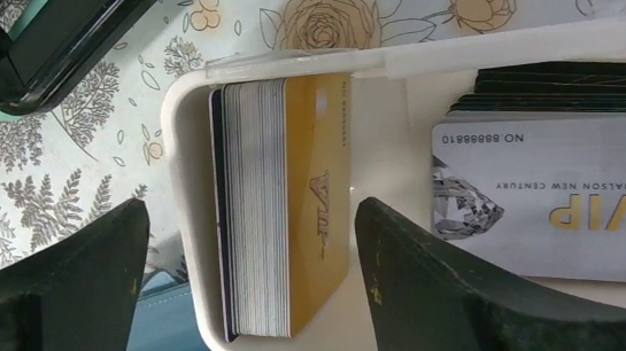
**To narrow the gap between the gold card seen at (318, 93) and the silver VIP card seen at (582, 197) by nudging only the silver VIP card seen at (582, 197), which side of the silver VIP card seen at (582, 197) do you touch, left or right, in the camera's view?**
right

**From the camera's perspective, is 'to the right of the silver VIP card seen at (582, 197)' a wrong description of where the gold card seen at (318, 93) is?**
yes

